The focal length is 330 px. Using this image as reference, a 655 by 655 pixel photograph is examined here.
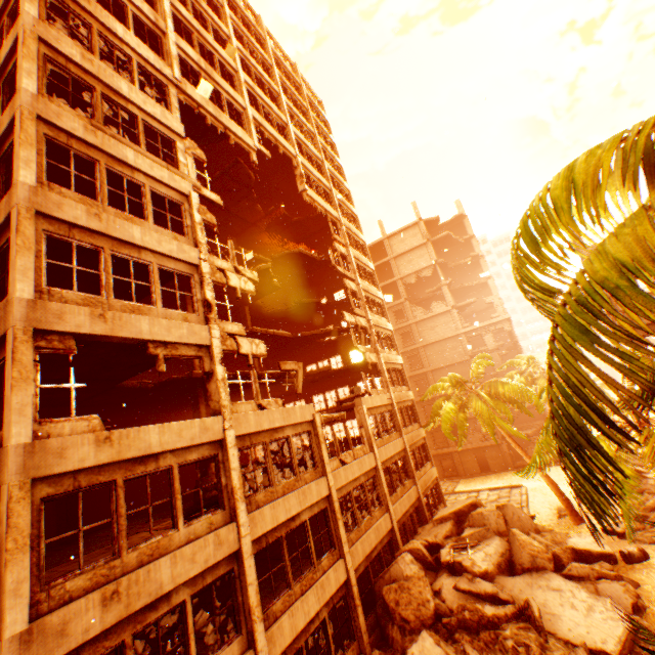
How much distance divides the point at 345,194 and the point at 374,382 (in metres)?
20.4

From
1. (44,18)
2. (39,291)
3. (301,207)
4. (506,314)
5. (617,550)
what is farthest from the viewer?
(506,314)

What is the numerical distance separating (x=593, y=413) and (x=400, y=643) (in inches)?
549

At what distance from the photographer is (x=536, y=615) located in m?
10.7

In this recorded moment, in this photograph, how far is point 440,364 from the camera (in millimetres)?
38844

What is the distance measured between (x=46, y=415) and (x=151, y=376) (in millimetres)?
10049

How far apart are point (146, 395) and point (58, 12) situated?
15857 mm

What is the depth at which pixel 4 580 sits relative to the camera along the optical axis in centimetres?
544

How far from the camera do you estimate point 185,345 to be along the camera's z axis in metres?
10.2

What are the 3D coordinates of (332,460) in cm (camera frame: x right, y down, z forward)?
(21, 594, 1467)

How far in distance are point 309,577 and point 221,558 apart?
13.5 feet

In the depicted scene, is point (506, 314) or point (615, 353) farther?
point (506, 314)

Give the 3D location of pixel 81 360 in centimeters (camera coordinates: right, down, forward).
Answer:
(-763, 103, 1015)

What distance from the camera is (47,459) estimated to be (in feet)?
21.0

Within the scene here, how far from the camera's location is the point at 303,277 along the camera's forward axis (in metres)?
29.1

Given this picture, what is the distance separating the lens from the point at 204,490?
13.7m

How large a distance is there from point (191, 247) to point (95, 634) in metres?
10.2

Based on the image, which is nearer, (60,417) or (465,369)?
(60,417)

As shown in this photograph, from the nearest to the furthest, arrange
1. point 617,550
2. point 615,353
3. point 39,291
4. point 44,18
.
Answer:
point 615,353
point 39,291
point 44,18
point 617,550

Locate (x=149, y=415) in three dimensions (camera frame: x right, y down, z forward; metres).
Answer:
(-12.73, 6.27, 23.48)

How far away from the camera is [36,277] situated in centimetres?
739

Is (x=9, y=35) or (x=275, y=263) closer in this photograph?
(x=9, y=35)

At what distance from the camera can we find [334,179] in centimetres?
3014
